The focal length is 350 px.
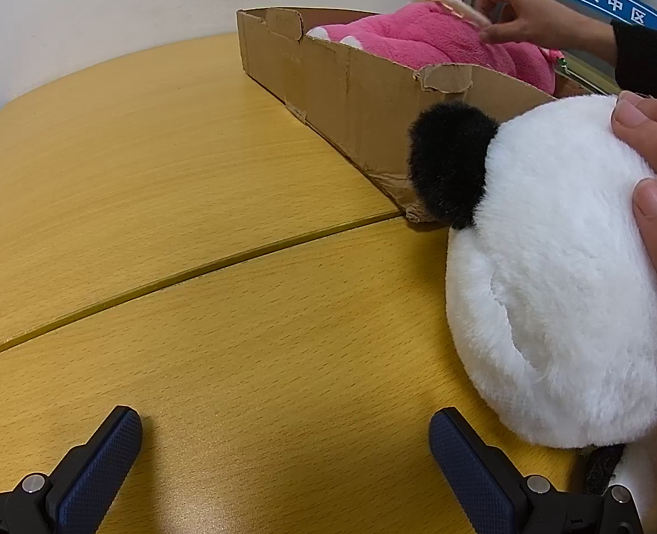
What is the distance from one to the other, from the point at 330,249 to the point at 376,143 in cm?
7.3

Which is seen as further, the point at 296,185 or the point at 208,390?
the point at 296,185

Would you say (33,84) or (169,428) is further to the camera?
(33,84)

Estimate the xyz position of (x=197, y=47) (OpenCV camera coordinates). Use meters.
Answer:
(-0.232, -0.436, 0.535)

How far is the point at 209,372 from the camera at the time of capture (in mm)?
112

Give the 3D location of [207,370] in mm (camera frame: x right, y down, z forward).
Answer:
(-42, 36, 112)

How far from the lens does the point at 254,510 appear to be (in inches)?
3.21

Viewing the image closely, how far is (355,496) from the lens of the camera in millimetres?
88

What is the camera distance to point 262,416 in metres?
0.103

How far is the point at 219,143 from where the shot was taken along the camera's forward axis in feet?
0.744

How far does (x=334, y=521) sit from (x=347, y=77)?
0.711 ft

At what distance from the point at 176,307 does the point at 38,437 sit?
79 mm

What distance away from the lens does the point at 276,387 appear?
11.1cm

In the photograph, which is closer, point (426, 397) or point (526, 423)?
point (526, 423)

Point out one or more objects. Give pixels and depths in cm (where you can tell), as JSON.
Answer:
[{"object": "cardboard box", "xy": [347, 90], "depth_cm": 19.2}, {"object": "pink plush", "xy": [431, 42], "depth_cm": 30.0}, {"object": "yellow table", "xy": [179, 314], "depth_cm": 12.7}, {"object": "white panda plush", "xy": [553, 270]}]

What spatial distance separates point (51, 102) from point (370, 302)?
1.811ft

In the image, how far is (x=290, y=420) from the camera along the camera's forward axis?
0.104 metres

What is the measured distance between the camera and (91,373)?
10.3 centimetres
